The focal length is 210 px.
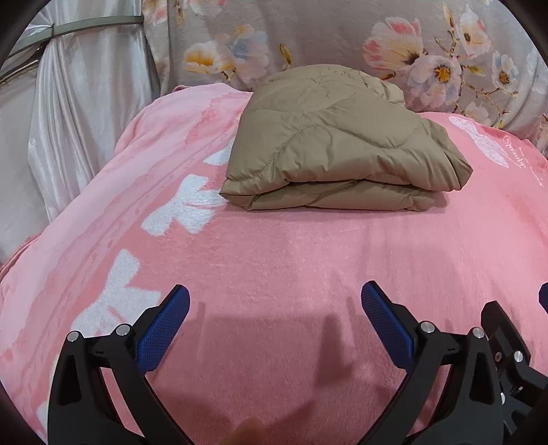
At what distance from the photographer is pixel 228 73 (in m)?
0.555

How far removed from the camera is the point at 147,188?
29.0cm

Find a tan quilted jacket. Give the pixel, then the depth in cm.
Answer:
(336, 144), 16.3 cm

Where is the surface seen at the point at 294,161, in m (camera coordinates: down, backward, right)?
(-0.051, -0.171, 0.017)

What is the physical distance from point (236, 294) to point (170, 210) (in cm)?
14.6

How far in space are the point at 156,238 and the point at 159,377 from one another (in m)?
0.143

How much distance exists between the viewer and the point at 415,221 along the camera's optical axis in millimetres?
181

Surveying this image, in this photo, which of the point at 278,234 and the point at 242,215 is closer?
the point at 278,234

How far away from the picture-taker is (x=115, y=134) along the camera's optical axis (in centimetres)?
43.2

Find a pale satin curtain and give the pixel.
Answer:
(69, 103)

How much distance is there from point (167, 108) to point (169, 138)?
0.120 m

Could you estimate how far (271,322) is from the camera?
0.131 metres

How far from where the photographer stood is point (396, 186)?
0.583ft

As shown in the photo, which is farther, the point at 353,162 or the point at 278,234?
the point at 278,234

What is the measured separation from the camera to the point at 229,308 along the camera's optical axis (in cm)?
14.0

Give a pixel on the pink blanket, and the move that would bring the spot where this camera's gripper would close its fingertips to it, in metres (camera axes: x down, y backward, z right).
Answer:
(274, 260), offset (-0.004, -0.039, 0.001)

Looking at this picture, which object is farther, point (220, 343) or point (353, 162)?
point (353, 162)

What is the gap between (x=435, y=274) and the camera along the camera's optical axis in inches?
5.30

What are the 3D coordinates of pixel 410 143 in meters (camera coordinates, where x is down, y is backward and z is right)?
(-0.072, -0.155, 0.126)

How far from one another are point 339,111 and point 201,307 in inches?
8.30
